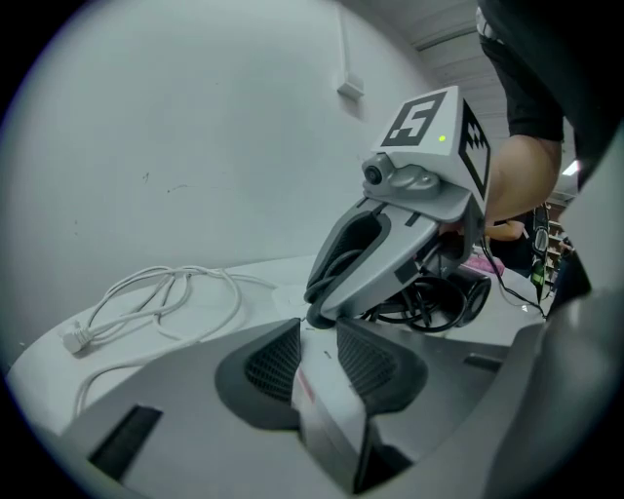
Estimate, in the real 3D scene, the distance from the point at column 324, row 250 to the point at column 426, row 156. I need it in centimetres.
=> 12.4
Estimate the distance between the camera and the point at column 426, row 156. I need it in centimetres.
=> 8.7
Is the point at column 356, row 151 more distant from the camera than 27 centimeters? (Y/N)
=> Y
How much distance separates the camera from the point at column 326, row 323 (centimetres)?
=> 12.1
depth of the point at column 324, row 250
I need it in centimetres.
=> 14.9
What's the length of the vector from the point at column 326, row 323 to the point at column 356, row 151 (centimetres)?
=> 50.0
